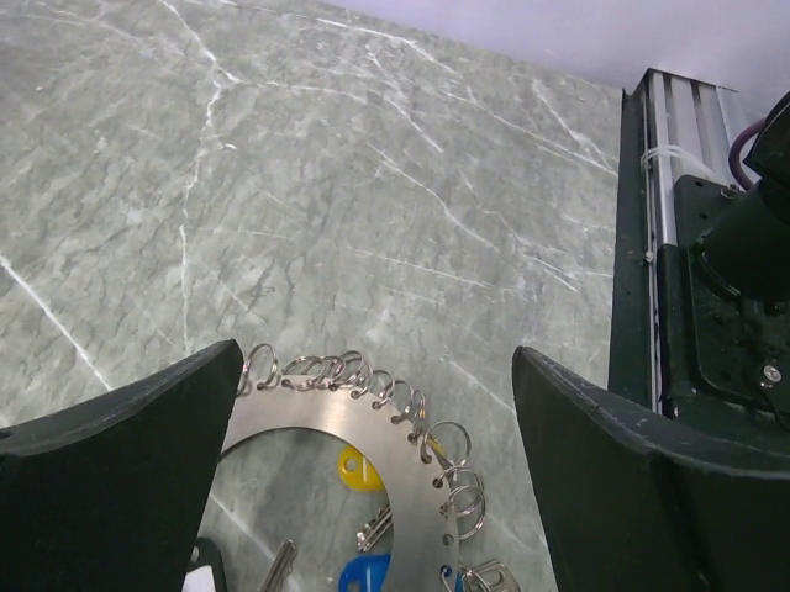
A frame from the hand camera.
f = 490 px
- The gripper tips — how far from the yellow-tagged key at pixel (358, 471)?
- 0.090 meters.
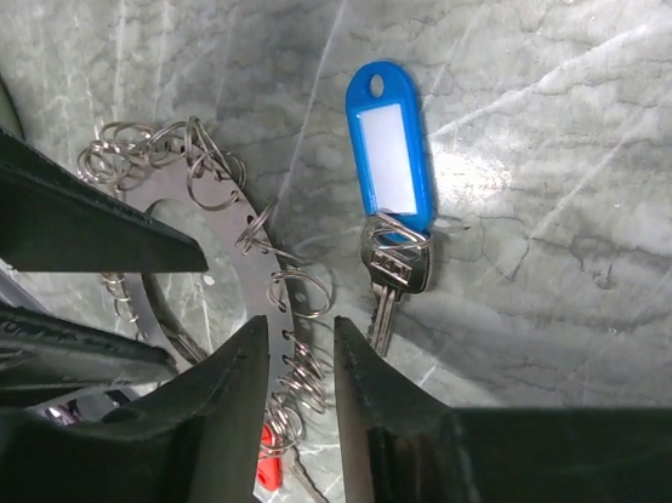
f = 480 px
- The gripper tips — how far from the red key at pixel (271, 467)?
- 0.123 meters.
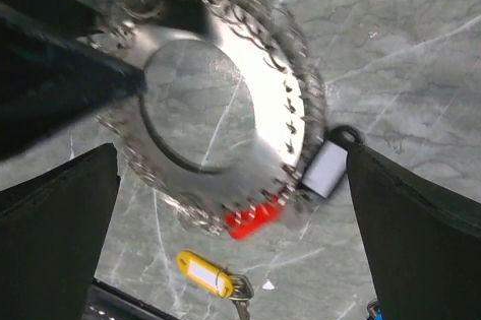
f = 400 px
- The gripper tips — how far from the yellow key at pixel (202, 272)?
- 0.175 meters.
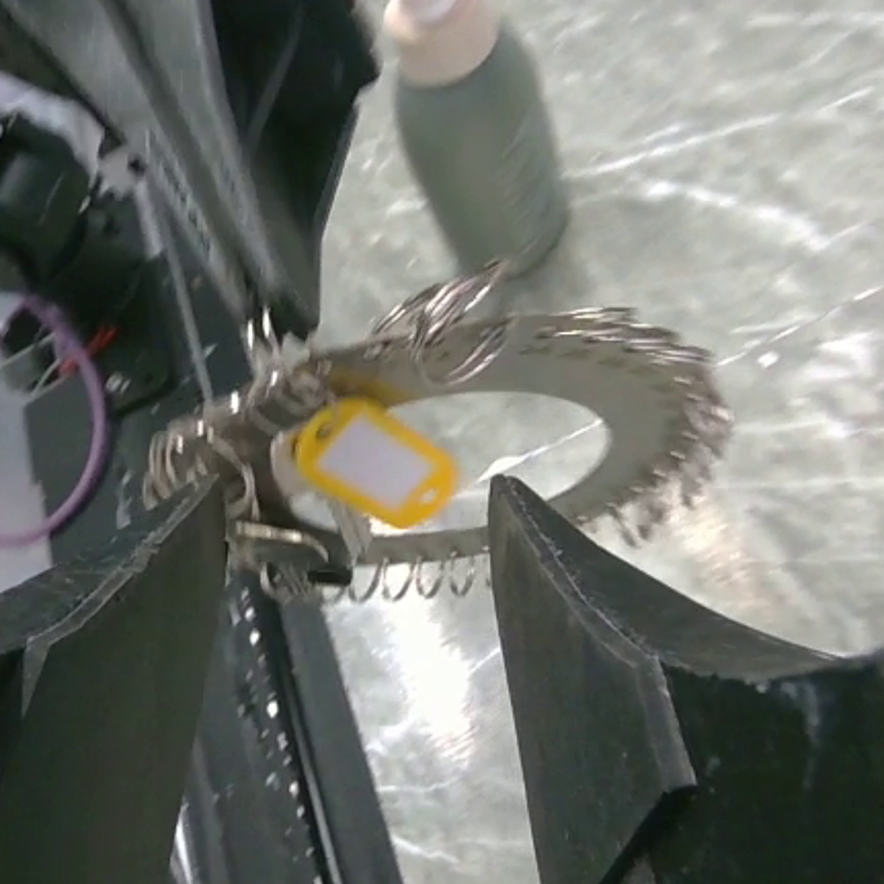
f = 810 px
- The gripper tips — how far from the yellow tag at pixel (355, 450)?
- 0.016 meters.
